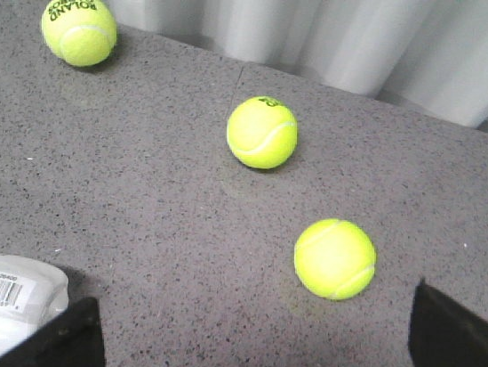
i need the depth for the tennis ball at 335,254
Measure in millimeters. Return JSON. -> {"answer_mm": 341}
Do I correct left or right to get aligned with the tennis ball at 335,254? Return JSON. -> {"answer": "right"}
